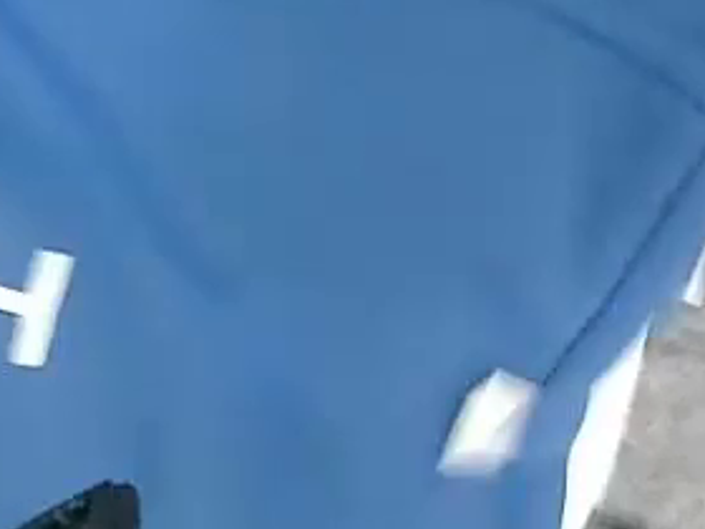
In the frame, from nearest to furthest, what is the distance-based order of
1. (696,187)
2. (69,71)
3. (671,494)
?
(69,71), (696,187), (671,494)

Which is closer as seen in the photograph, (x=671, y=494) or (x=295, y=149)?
(x=295, y=149)

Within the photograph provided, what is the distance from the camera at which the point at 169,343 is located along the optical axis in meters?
0.17

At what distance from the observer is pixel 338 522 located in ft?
0.59

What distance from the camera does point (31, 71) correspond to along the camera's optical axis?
16.0 centimetres

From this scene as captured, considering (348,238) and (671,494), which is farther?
(671,494)

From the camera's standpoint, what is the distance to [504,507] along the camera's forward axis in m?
0.18

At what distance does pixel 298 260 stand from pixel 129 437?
0.04 m

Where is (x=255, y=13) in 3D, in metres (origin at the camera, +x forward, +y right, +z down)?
(0.161, -0.014, -0.035)

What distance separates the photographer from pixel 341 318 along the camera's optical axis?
0.572 feet

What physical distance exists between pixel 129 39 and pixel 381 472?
3.03 inches

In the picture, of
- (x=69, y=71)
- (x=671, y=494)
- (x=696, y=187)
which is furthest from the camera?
(x=671, y=494)

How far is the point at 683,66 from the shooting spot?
17.5 cm

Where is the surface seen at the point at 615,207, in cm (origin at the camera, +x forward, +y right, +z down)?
(17.9, 4.0, -0.8)

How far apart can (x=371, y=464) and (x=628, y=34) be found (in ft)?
0.24

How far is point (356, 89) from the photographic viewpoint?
0.17 m

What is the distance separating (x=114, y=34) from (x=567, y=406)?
0.09 meters

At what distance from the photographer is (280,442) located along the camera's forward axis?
0.18 metres

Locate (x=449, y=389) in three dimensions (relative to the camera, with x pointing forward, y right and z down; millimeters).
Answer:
(179, 15, 20)

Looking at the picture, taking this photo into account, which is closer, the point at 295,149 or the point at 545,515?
the point at 295,149

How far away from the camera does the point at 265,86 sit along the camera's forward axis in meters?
0.16

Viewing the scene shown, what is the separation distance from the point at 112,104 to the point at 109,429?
0.168 ft
